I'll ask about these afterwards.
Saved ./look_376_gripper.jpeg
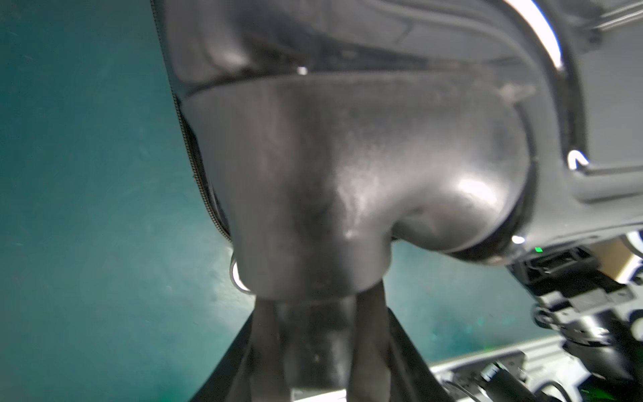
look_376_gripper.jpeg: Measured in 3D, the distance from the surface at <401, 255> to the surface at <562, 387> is 0.632 metres.
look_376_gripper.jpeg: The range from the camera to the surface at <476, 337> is 0.441 metres.
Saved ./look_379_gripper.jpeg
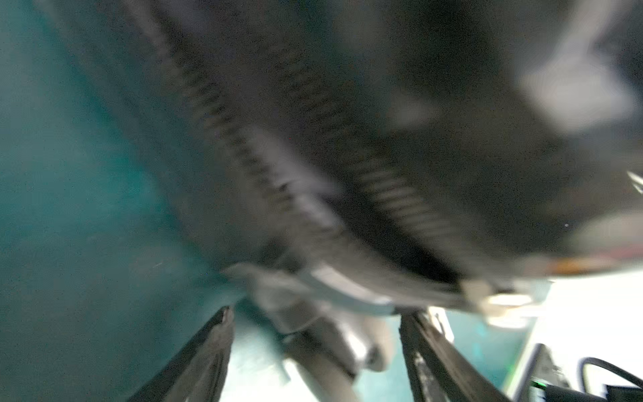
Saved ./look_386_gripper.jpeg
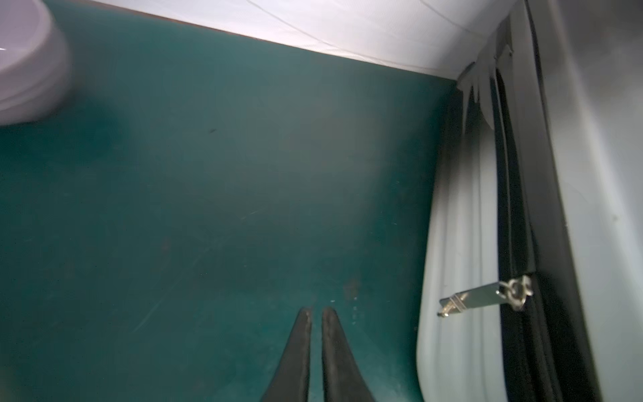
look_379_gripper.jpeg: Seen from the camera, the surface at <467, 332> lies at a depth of 0.278 metres.
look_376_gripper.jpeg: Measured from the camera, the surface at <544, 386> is 0.540 metres away.
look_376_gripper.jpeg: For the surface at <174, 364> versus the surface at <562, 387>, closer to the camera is the surface at <174, 364>.
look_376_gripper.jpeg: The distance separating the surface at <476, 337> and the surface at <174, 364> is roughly 0.520 metres.
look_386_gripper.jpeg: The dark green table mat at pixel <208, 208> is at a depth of 0.203 metres.
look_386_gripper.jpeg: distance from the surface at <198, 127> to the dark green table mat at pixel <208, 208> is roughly 0.088 metres
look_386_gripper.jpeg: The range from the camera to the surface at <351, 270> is 0.209 metres.
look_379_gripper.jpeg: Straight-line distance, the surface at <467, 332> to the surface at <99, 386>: 0.344 metres.
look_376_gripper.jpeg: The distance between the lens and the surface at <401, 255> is 0.351 metres.
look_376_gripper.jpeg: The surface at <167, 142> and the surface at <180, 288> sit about 0.159 metres from each other.
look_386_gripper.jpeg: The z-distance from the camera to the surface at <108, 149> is 0.205 metres.
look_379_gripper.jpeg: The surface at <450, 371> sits 0.064 metres from the camera.
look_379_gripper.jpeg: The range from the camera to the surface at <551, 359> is 0.357 metres.
